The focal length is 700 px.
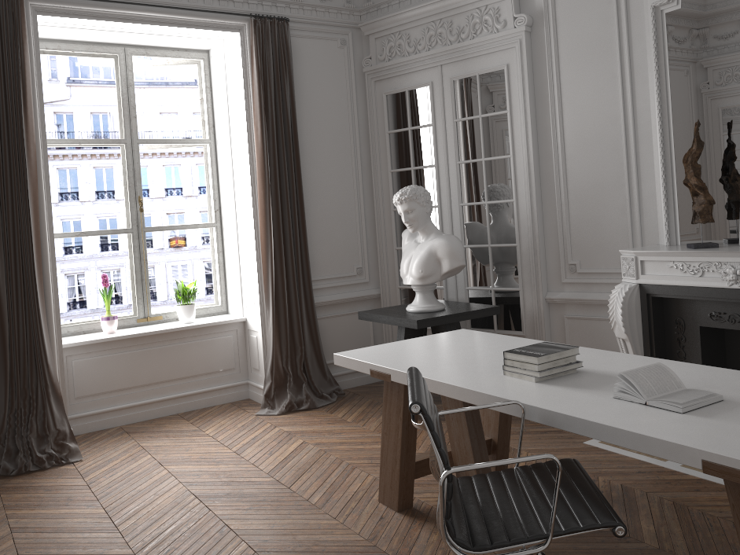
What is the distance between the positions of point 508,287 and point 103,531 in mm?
3181

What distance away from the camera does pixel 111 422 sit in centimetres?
536

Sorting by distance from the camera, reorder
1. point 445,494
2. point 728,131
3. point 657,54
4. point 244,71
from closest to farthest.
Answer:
1. point 445,494
2. point 728,131
3. point 657,54
4. point 244,71

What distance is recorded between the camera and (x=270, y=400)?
551 centimetres

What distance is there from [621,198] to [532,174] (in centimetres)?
65

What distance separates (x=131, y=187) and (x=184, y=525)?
121 inches

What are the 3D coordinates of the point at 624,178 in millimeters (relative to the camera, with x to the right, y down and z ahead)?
(1716, -667, 4666)

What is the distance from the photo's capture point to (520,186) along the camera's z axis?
5.12 metres

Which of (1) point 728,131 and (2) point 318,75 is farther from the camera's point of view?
(2) point 318,75

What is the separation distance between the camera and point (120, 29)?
205 inches

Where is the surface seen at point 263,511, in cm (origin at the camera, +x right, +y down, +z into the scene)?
(-54, 119, 364)

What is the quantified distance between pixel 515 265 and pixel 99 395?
3.29 metres

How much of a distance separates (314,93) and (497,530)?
4.45 metres

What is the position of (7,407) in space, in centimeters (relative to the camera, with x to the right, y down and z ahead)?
(-234, 84, 456)

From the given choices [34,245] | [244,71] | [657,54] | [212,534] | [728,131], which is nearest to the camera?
[212,534]

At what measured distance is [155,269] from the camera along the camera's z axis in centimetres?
864

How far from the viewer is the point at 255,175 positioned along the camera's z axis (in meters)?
5.53

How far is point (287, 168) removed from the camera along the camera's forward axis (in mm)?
5602

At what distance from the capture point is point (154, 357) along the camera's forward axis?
553 centimetres

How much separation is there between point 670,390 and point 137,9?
4373 millimetres

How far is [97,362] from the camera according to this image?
530cm

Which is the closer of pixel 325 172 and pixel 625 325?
pixel 625 325

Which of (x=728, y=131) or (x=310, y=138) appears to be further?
(x=310, y=138)
